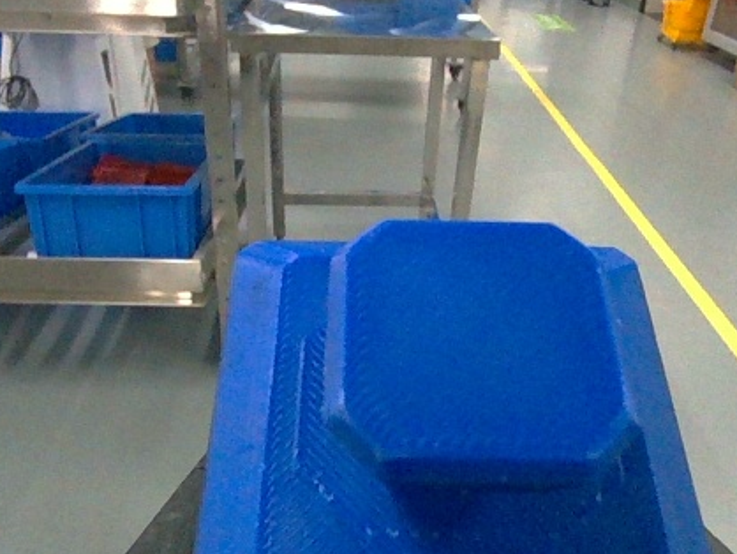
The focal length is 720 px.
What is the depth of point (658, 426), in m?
0.07
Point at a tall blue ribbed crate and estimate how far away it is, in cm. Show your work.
Position in the image: (452, 512)
Edges: (208, 461), (684, 461)
Size in pixels = 684 − 208 = 476 px
Actual size ≈ 4.5 cm
Distance from the camera = focal length × actual size ÷ size in pixels = 720 × 4.5 ÷ 476 = 6.8 cm
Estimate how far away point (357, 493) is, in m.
0.06
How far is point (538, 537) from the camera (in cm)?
6.3
